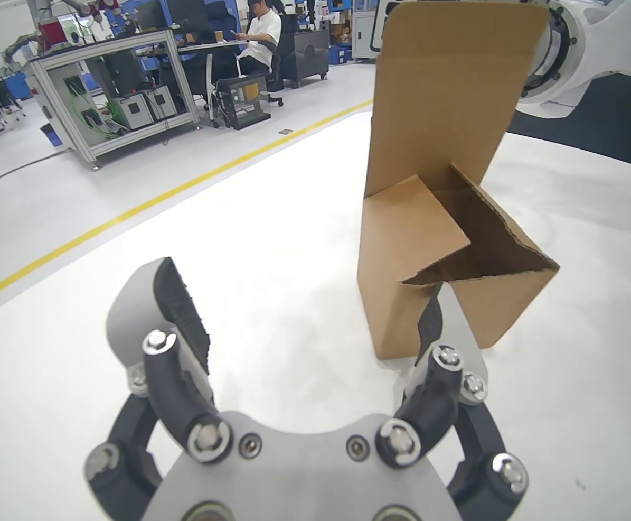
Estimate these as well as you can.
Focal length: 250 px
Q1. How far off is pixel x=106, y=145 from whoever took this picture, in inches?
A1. Looks like 86 in.

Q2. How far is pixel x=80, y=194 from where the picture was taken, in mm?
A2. Approximately 1854 mm.

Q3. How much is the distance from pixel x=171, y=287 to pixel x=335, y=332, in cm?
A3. Best guess: 14 cm.

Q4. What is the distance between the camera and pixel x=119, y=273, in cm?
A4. The depth is 26 cm.

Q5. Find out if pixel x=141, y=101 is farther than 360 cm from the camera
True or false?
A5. false

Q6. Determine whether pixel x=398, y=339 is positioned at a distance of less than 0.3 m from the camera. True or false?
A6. true

